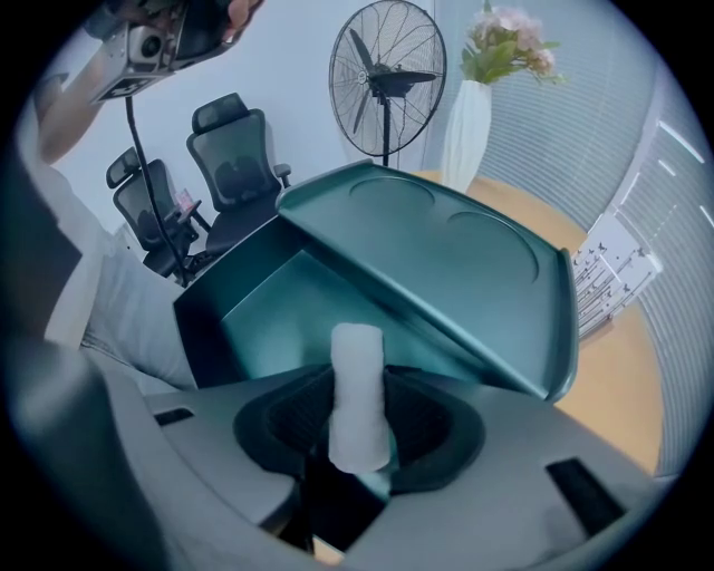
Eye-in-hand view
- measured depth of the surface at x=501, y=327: 7.3 cm
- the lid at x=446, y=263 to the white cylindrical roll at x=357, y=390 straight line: 9.8 cm
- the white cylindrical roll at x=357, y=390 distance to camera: 9.4 cm
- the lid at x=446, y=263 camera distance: 9.9 cm
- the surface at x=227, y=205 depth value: 103.4 cm
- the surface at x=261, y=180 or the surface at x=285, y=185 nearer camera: The surface at x=285, y=185
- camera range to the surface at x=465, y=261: 10.0 cm
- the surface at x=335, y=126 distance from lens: 95.3 cm
